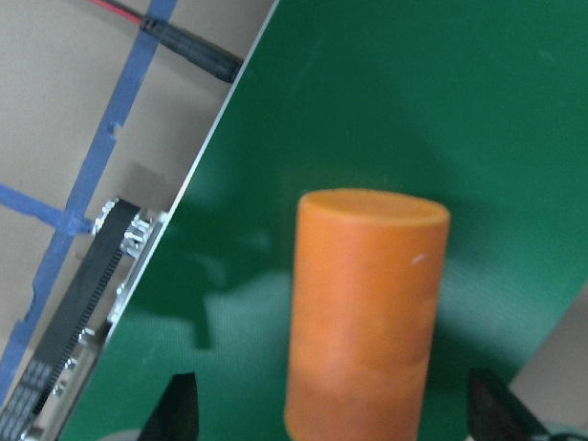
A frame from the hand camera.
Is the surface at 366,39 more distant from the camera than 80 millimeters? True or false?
true
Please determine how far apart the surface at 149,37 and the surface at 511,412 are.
203 millimeters
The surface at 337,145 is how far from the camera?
150 millimeters
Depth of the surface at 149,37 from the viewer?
204 millimeters
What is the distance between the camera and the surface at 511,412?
116 millimeters
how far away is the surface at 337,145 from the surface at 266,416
110 millimeters
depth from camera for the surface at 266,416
176 millimeters
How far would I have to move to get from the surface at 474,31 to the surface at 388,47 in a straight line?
28 millimeters
